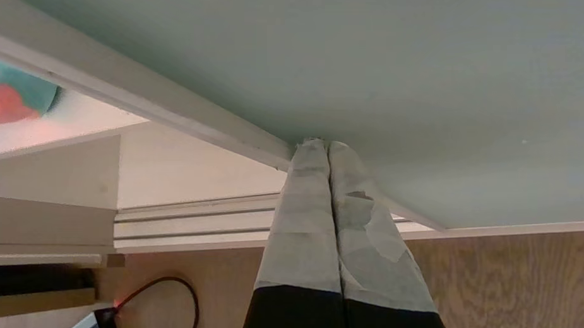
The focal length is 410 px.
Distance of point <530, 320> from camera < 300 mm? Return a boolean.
False
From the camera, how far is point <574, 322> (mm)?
677 mm
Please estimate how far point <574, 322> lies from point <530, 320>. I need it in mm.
65 mm
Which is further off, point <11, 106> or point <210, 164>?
Point <210, 164>
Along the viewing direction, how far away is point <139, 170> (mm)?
1005 mm
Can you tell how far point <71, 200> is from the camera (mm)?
896 mm
